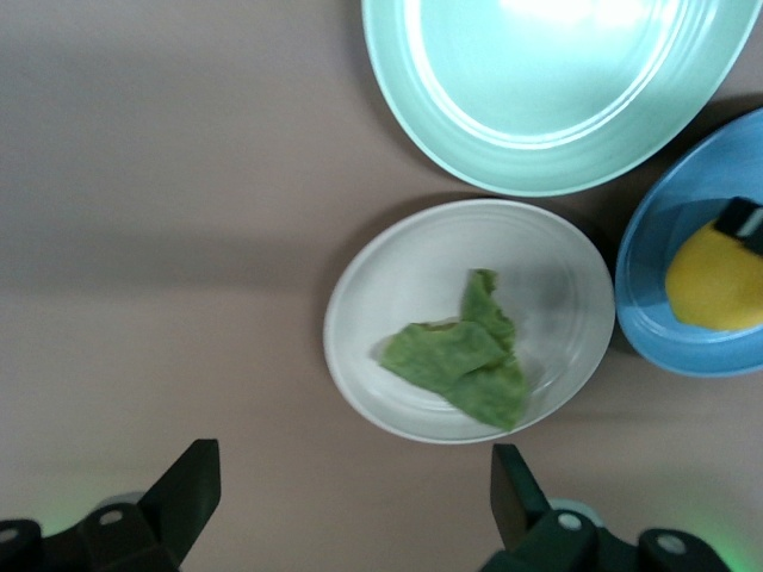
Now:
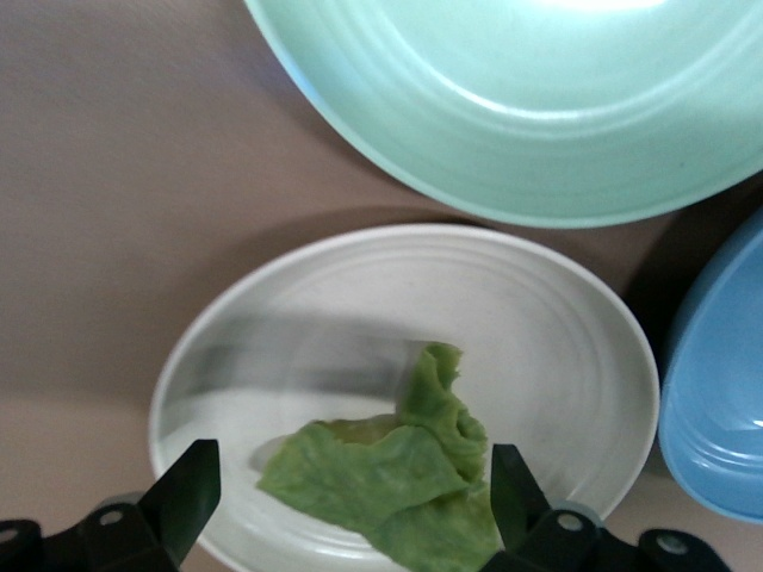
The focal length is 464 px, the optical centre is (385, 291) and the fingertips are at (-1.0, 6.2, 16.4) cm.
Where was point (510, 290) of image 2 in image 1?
[523, 235]
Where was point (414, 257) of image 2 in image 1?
[466, 220]
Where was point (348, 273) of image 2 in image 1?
[430, 231]
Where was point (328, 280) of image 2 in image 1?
[418, 236]
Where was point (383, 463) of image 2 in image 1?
[454, 342]
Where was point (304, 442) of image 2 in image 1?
[404, 338]
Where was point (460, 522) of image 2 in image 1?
[501, 378]
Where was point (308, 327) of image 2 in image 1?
[406, 264]
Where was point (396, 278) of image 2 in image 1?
[456, 232]
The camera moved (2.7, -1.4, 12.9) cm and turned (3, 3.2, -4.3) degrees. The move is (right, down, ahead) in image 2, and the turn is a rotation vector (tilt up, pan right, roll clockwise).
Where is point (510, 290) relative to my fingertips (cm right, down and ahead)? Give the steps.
Same point in image 1: (523, 235)
Lens distortion: small, but the point shifts too little to triangulate reliably
Estimated depth ≈ 16.7 cm
Right of the camera = (x - centre x) * depth / focal length = (510 - 385) * 16.7 / 464 = 4.5 cm
Down from the camera = (y - centre y) * depth / focal length = (290 - 291) * 16.7 / 464 = 0.0 cm
Offset = (right, down, depth) - fingertips = (4.5, 0.0, 16.7) - (-1.0, 6.2, 16.4) = (5.5, -6.2, 0.3) cm
Between the fingers? no
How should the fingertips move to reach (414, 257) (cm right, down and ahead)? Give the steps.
Same point in image 1: (466, 220)
Lens distortion: small, but the point shifts too little to triangulate reliably
Estimated depth ≈ 15.8 cm
Right of the camera = (x - centre x) * depth / focal length = (414 - 385) * 15.8 / 464 = 1.0 cm
Down from the camera = (y - centre y) * depth / focal length = (257 - 291) * 15.8 / 464 = -1.2 cm
Offset = (right, down, depth) - fingertips = (1.0, -1.2, 15.8) - (-1.0, 6.2, 16.4) = (2.0, -7.4, -0.6) cm
Between the fingers? no
